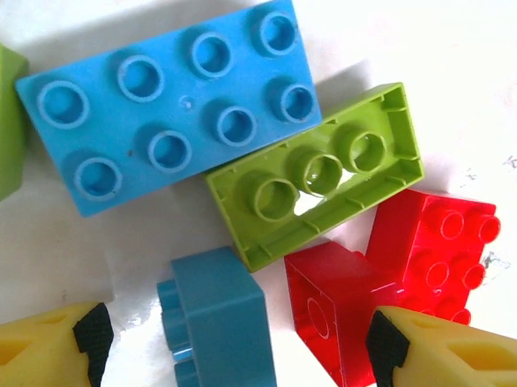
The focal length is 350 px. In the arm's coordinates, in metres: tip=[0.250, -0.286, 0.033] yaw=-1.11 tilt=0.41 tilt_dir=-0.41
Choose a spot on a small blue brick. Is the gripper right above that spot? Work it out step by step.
Small blue brick: pixel (220, 324)
Spot straight below the gripper: (238, 321)
Offset right in the image ≈ -0.008 m
Offset up in the image ≈ 0.006 m
Image right, in the arm's axes = (cos(yaw), sin(yaw)) = (cos(-1.11), sin(-1.11)) = (0.445, -0.896)
Image up, in the arm's axes = (-sin(yaw), cos(yaw)) = (0.896, 0.445)
Move = offset right * image right + offset up * image up = -0.008 * (0.445, -0.896) + 0.006 * (0.896, 0.445) = (0.002, 0.010) m
Goal = tip + move = (0.250, -0.286) + (0.002, 0.010) = (0.252, -0.276) m
Length of the move = sqrt(0.002^2 + 0.010^2) = 0.010 m
Lined up (within 0.02 m)? 0.010 < 0.02, so yes
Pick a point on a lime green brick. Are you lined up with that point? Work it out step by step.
Lime green brick: pixel (317, 188)
Spot straight below the gripper: (238, 321)
Offset right in the image ≈ 0.028 m
Offset up in the image ≈ 0.033 m
Image right, in the arm's axes = (cos(yaw), sin(yaw)) = (cos(-1.11), sin(-1.11)) = (0.445, -0.896)
Image up, in the arm's axes = (-sin(yaw), cos(yaw)) = (0.896, 0.445)
Move = offset right * image right + offset up * image up = 0.028 * (0.445, -0.896) + 0.033 * (0.896, 0.445) = (0.042, -0.010) m
Goal = tip + move = (0.250, -0.286) + (0.042, -0.010) = (0.292, -0.296) m
Length of the move = sqrt(0.042^2 + (-0.010)^2) = 0.043 m
Lined up (within 0.02 m)? 0.043 >= 0.02, so no
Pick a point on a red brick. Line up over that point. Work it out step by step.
Red brick: pixel (339, 311)
Spot straight below the gripper: (238, 321)
Offset right in the image ≈ 0.024 m
Offset up in the image ≈ 0.005 m
Image right, in the arm's axes = (cos(yaw), sin(yaw)) = (cos(-1.11), sin(-1.11)) = (0.445, -0.896)
Image up, in the arm's axes = (-sin(yaw), cos(yaw)) = (0.896, 0.445)
Move = offset right * image right + offset up * image up = 0.024 * (0.445, -0.896) + 0.005 * (0.896, 0.445) = (0.015, -0.019) m
Goal = tip + move = (0.250, -0.286) + (0.015, -0.019) = (0.265, -0.305) m
Length of the move = sqrt(0.015^2 + (-0.019)^2) = 0.024 m
Lined up to begin with (within 0.02 m)? 0.024 >= 0.02, so no
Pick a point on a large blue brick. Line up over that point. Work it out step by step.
Large blue brick: pixel (171, 104)
Spot straight below the gripper: (238, 321)
Offset right in the image ≈ -0.017 m
Offset up in the image ≈ 0.056 m
Image right, in the arm's axes = (cos(yaw), sin(yaw)) = (cos(-1.11), sin(-1.11)) = (0.445, -0.896)
Image up, in the arm's axes = (-sin(yaw), cos(yaw)) = (0.896, 0.445)
Move = offset right * image right + offset up * image up = -0.017 * (0.445, -0.896) + 0.056 * (0.896, 0.445) = (0.043, 0.040) m
Goal = tip + move = (0.250, -0.286) + (0.043, 0.040) = (0.293, -0.246) m
Length of the move = sqrt(0.043^2 + 0.040^2) = 0.059 m
Lined up to begin with (within 0.02 m)? 0.059 >= 0.02, so no
